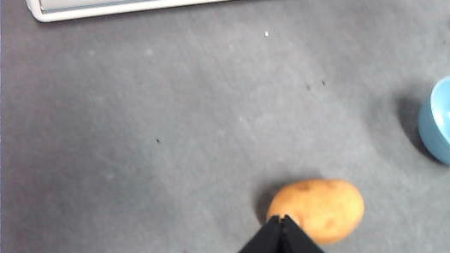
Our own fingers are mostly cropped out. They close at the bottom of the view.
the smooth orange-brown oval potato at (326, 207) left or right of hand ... right
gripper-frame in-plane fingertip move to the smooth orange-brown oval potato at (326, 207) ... right: 1.6 inches; down: 4.0 inches
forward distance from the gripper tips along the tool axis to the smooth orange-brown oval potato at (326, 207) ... 8.2 inches
